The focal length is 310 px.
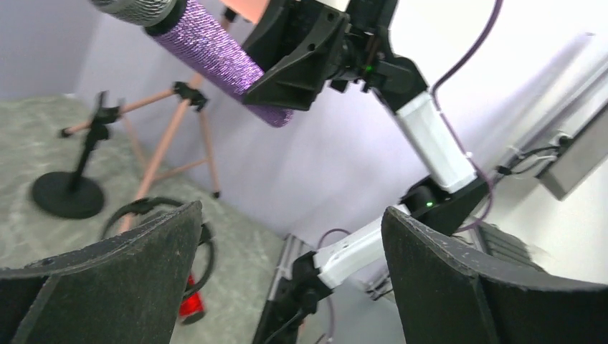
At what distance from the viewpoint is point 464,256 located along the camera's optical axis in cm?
8.5

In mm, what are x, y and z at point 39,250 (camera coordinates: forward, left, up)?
(460, 396, -115)

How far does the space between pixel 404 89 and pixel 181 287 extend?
14.44 inches

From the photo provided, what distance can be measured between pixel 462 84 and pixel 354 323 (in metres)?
0.64

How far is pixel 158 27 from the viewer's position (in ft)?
0.63

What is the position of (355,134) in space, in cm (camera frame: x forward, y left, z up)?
(79.4, -13.3, 10.1)

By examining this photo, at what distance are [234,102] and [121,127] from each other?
0.32 meters

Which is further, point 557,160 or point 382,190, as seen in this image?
point 382,190

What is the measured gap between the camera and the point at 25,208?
0.50 metres

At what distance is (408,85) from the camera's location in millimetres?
402

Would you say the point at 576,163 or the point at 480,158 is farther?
the point at 480,158

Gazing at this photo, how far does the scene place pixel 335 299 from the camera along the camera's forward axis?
2.587 ft

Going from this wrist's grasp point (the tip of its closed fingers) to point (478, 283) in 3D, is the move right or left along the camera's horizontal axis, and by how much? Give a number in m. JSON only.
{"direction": "right", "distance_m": 0.045}

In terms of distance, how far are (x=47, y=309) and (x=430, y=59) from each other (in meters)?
0.81

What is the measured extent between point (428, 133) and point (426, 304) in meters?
0.39

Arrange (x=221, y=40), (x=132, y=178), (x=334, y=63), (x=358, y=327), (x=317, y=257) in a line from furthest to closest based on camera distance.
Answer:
(x=358, y=327) → (x=132, y=178) → (x=317, y=257) → (x=334, y=63) → (x=221, y=40)

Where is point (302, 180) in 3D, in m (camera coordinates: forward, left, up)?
(0.852, 0.001, -0.019)

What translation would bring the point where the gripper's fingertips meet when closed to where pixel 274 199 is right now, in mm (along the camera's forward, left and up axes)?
(731, 76, -55)

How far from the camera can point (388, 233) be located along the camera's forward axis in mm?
136

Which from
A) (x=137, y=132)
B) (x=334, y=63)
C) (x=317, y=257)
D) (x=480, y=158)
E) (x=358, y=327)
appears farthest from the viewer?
(x=137, y=132)

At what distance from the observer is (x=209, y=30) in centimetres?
21.5

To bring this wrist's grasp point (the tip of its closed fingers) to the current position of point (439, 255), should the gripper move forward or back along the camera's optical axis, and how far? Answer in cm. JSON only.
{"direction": "back", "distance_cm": 6.2}

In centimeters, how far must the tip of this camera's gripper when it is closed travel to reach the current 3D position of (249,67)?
16.4

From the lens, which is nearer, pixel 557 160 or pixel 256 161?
pixel 557 160

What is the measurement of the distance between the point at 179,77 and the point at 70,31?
250 mm

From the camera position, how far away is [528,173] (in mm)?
665

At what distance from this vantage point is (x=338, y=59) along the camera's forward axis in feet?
1.11
